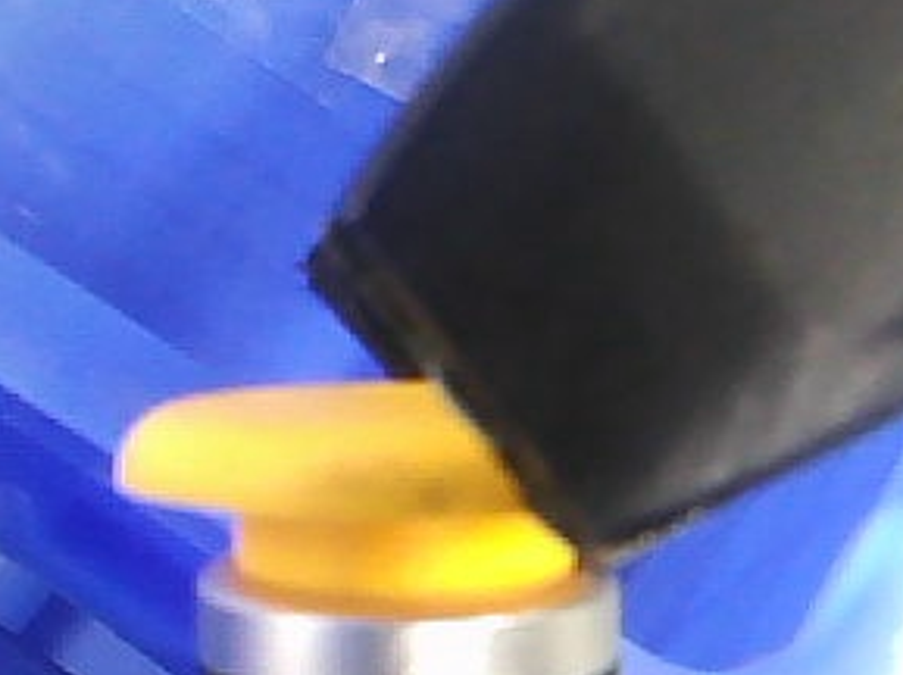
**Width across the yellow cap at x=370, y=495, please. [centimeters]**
1.5 centimeters

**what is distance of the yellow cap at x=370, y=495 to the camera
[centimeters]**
9.8 centimeters

